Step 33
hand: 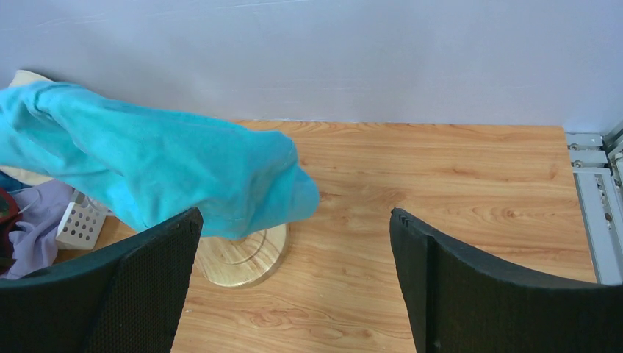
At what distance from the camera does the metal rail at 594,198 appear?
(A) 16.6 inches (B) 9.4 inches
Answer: A
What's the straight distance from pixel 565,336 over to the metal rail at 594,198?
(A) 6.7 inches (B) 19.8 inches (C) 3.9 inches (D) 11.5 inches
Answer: B
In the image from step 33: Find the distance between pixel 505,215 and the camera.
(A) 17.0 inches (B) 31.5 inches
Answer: A
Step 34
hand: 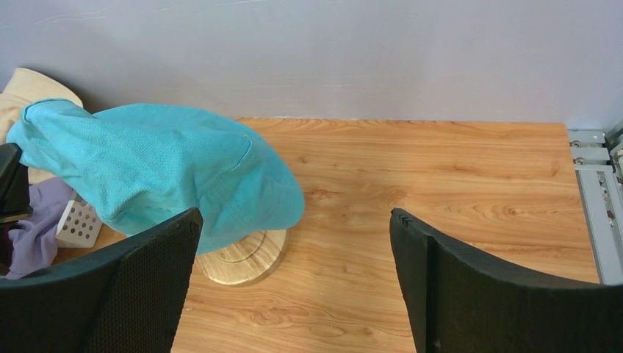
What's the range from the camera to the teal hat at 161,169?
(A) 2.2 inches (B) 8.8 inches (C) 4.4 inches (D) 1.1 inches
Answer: B
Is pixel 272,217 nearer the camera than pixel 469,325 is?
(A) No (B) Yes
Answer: A
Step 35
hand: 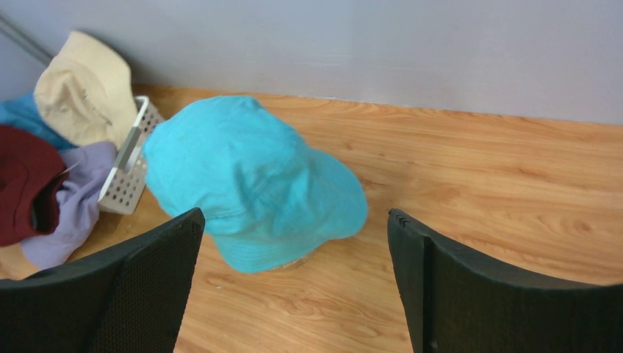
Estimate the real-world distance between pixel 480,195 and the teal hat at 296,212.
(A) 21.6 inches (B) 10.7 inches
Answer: B
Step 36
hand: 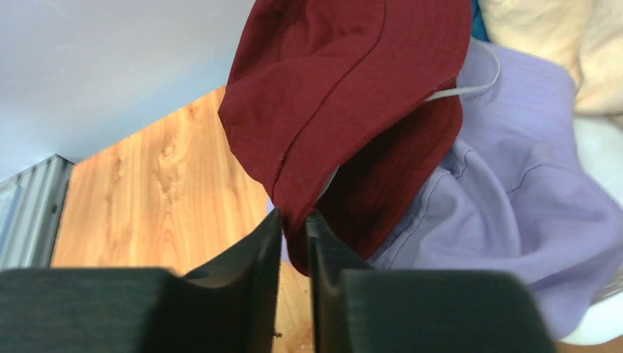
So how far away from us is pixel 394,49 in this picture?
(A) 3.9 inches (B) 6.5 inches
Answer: B
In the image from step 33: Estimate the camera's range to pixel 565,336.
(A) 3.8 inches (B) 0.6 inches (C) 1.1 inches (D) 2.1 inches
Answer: D
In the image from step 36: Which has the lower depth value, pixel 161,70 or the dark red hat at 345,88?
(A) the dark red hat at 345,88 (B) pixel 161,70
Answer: A
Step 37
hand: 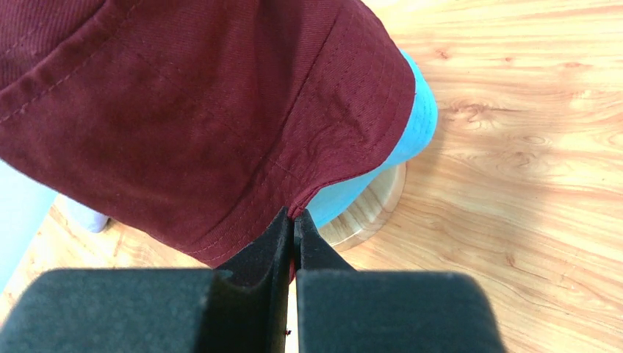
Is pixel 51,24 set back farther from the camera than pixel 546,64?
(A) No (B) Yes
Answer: A
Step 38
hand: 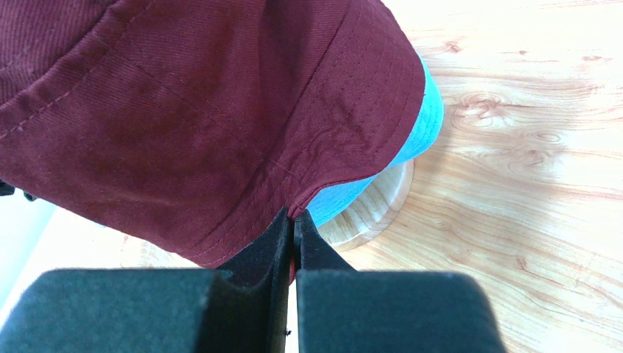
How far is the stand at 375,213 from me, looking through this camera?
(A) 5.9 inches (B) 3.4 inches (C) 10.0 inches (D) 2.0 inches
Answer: C
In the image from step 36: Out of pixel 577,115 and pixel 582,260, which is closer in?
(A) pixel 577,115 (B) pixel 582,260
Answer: B
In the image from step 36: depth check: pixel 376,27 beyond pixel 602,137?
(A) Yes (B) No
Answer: B
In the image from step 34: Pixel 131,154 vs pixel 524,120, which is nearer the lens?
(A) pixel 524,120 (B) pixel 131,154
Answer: B
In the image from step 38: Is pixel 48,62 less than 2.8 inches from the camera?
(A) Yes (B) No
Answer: B
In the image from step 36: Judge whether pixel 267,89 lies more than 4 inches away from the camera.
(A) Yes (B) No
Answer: A
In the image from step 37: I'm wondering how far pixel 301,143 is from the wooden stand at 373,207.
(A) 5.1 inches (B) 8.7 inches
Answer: A
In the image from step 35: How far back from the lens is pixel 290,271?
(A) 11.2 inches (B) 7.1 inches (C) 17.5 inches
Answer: C
